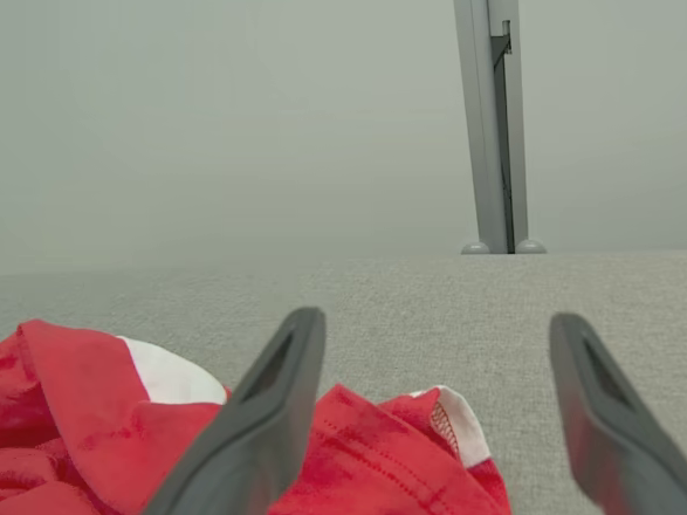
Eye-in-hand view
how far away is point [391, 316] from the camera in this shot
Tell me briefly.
Looks like 14 inches.
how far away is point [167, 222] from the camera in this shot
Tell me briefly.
Looks like 35 inches.
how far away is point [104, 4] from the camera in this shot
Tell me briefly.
Looks like 30 inches.
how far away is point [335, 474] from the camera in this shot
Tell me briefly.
Looks like 7 inches.
